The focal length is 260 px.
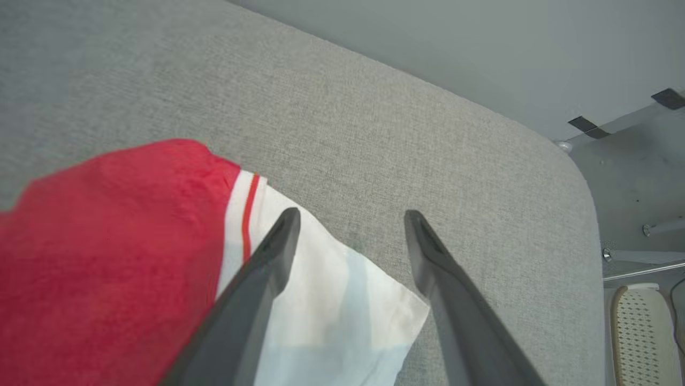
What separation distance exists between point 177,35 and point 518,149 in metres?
0.290

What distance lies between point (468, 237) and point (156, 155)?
0.648 ft

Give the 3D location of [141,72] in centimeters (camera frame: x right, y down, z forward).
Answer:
(-12.4, -7.4, 15.8)

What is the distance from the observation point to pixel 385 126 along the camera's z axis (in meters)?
0.198

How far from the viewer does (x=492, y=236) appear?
19.6 centimetres

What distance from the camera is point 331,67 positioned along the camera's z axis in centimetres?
20.4

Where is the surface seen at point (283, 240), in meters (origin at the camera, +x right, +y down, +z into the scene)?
(-0.020, 0.016, 0.089)

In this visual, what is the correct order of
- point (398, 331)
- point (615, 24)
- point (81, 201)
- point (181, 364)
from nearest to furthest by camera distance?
point (181, 364), point (81, 201), point (398, 331), point (615, 24)

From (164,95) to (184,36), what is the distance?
1.98 inches

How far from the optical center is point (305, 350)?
137mm

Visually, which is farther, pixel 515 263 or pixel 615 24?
pixel 615 24

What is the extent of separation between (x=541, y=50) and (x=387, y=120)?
25.5 cm

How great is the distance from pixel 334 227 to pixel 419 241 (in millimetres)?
81

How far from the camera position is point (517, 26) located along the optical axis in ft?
0.947

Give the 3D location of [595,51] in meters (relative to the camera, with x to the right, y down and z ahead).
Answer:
(0.286, -0.159, 0.280)

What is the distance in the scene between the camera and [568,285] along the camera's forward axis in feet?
0.689

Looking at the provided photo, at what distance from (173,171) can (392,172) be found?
132 millimetres

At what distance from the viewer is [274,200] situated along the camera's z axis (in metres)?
0.149

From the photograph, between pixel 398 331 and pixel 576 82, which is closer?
pixel 398 331

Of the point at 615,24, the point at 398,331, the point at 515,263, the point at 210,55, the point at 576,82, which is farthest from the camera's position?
the point at 576,82

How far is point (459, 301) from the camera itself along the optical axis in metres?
0.068

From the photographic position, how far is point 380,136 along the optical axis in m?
0.193

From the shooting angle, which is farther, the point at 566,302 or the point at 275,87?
the point at 566,302
